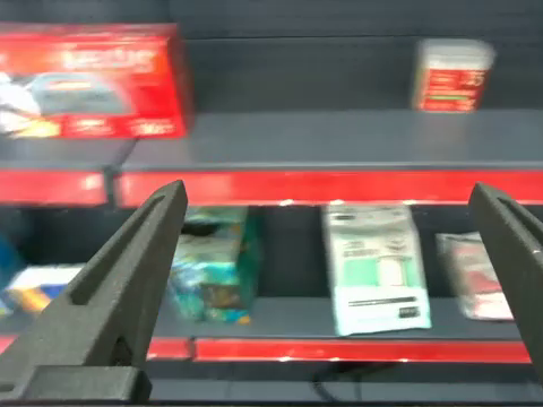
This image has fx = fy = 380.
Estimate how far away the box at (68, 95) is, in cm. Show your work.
True size ≈ 13.6 cm
Opposite edges: (68, 25), (68, 137)
Size in the image = 137 − 25 = 112 px
Distance = focal length × true size ÷ size in the image = 380 × 13.6 ÷ 112 = 46.1 cm
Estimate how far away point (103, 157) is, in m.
0.453
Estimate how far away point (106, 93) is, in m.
0.446
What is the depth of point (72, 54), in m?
0.418
